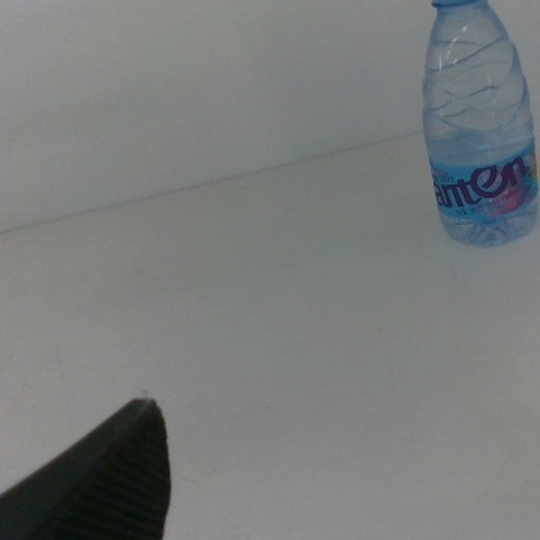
the bottle at (479, 125) sideways correction ... 8 centimetres to the right
camera range to the bottle at (479, 125) ... 39 centimetres
Cam-frame TCP up/down to face the bottle at (479, 125) ... up
